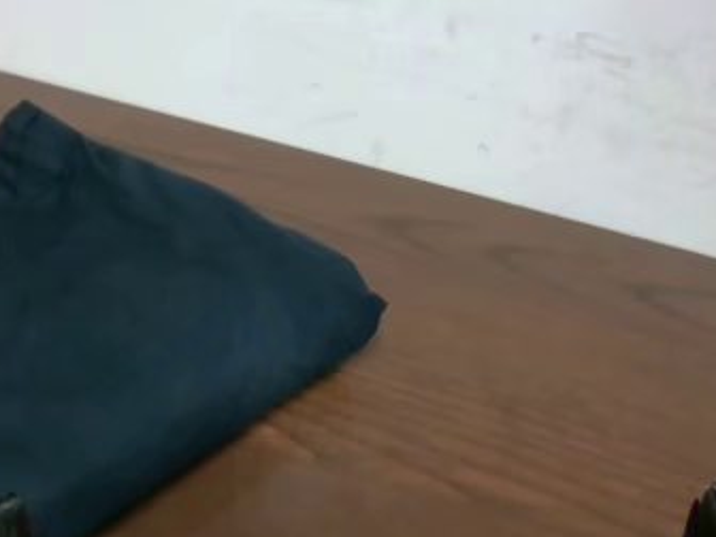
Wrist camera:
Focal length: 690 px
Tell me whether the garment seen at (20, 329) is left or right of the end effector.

left

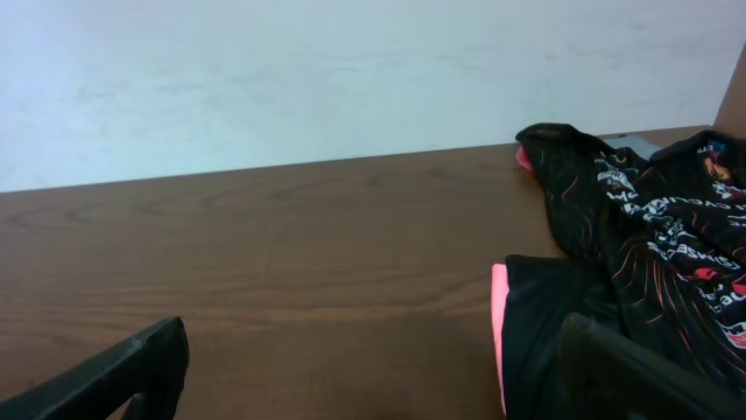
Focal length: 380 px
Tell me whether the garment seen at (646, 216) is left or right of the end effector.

right

